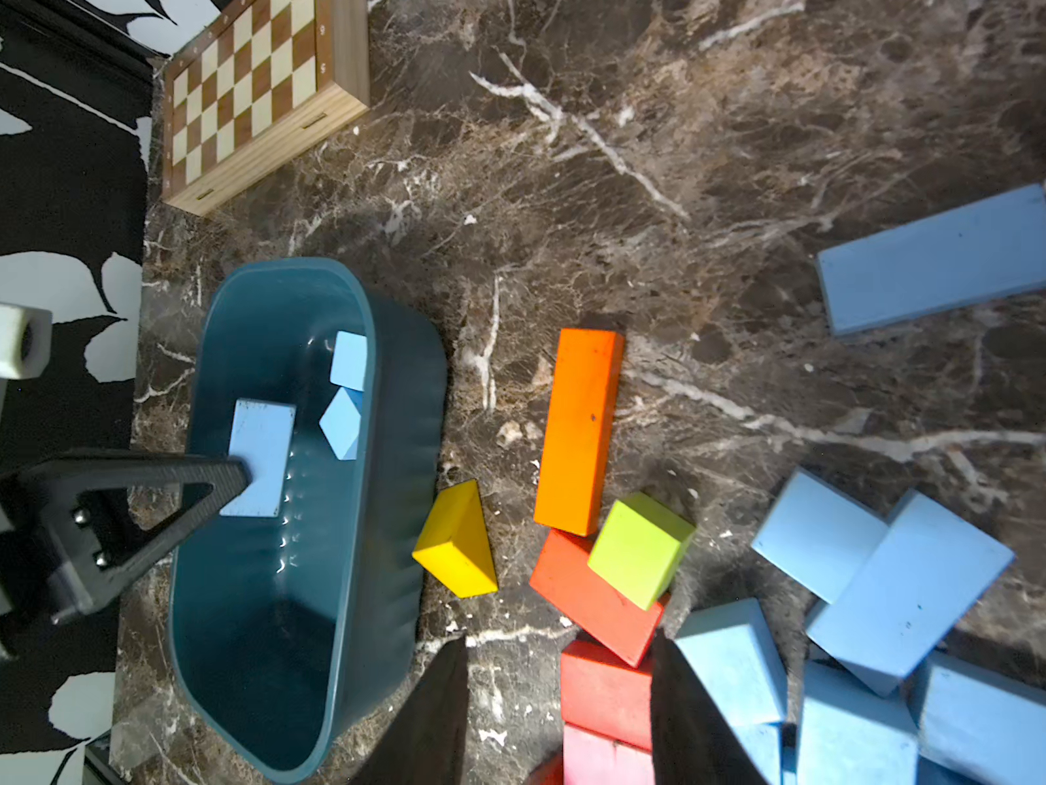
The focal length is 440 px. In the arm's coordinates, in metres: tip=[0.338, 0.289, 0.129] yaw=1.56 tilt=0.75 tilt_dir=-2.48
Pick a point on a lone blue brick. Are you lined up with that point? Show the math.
Lone blue brick: at (939, 257)
Spot straight below the gripper: (668, 566)
Error right in the picture: about 0.089 m
Error up in the picture: about 0.102 m
Picture right, in the arm's axes = (cos(yaw), sin(yaw)) = (cos(1.56), sin(1.56)) = (0.011, 1.000)
Picture up, in the arm's axes = (-sin(yaw), cos(yaw)) = (-1.000, 0.011)
Move = error right * picture right + error up * picture up = 0.089 * (0.011, 1.000) + 0.102 * (-1.000, 0.011) = (-0.101, 0.090) m
Goal = tip + move = (0.338, 0.289) + (-0.101, 0.090) = (0.237, 0.379) m
Length of the move = sqrt((-0.101)^2 + 0.090^2) = 0.135 m
Lined up (within 0.02 m)? 0.135 >= 0.02, so no
